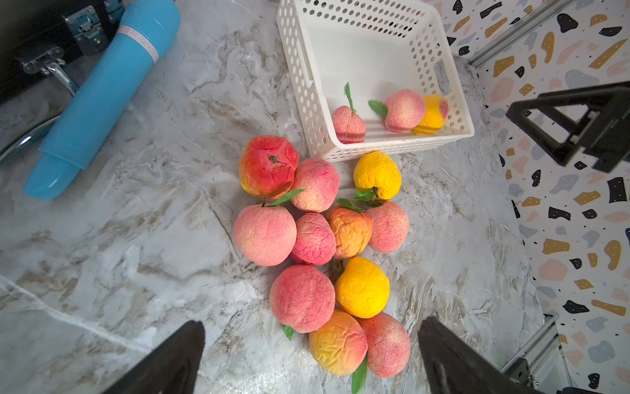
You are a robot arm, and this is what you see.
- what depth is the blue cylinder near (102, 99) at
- 21.0 cm, roughly.
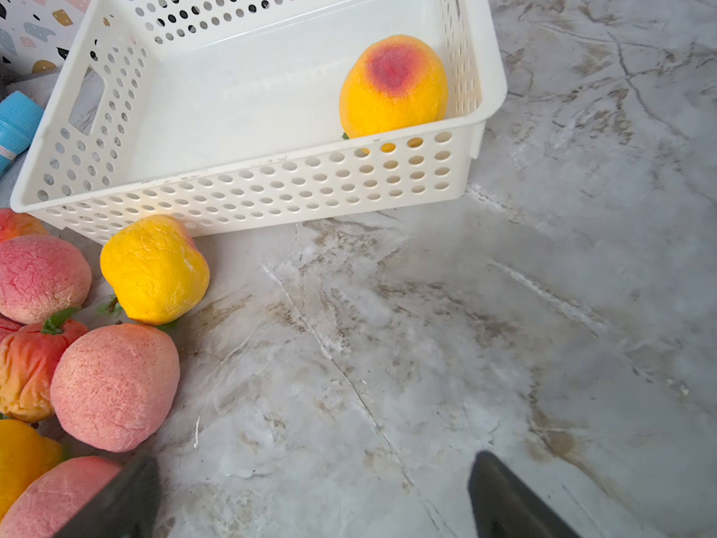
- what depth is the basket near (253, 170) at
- 20.3 cm, roughly.
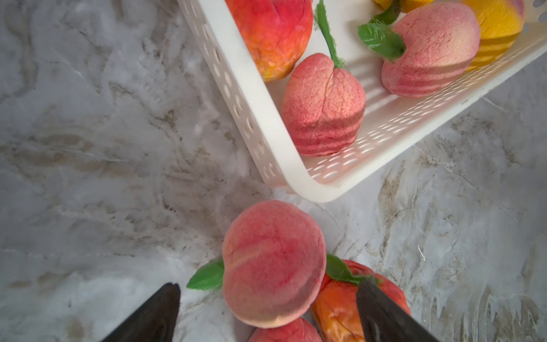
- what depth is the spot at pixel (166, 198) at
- 13.9 cm, roughly.
